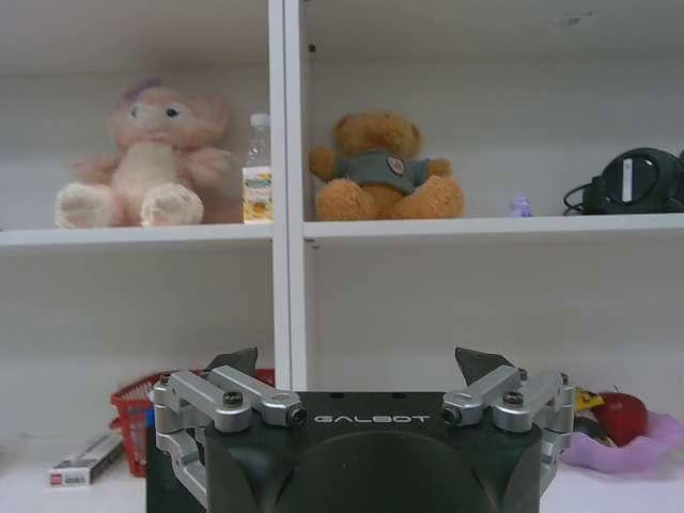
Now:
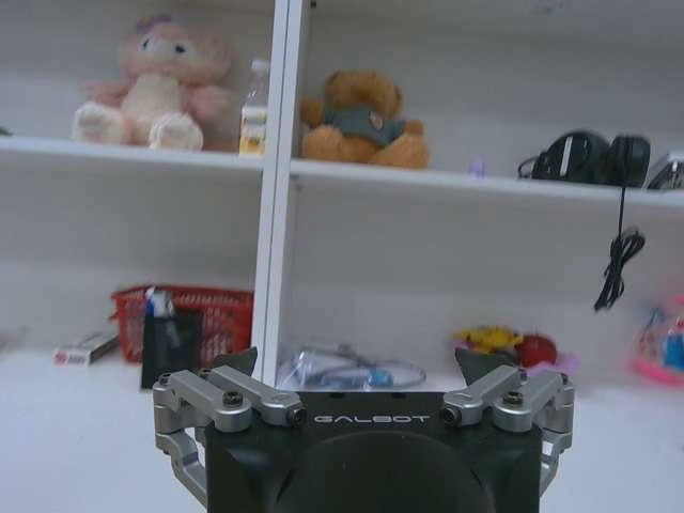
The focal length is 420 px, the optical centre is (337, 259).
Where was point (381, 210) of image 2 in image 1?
[410, 261]
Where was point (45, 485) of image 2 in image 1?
out of view
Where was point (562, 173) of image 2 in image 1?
[626, 201]
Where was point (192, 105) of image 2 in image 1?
[189, 171]
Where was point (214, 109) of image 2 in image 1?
[213, 173]
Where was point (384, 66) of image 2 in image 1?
[395, 104]
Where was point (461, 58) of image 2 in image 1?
[480, 85]
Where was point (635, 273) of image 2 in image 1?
out of view
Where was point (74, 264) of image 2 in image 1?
[75, 356]
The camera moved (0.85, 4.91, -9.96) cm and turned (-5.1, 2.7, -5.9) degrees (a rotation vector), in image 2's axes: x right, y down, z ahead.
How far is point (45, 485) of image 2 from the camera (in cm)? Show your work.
Same point in image 1: out of view, so can't triangulate
Depth by eye ≈ 36.6 cm
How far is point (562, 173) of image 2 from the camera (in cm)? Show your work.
Same point in image 1: (626, 201)
Lens distortion: small
Corrected for the turn = (626, 201) rotated by (5.1, -2.7, 5.9) degrees = (607, 194)
Shift in x = 607 - 562 = 45 px
Pixels from centre = 607 - 337 = 270 px
Depth = (focal length · move right - pixels from centre · move ahead) / shift = (420 · 0.85 - 270 · (-9.96)) / 45 = (357 - (-2689.2)) / 45 = 3046.2 / 45 = 67.7 cm
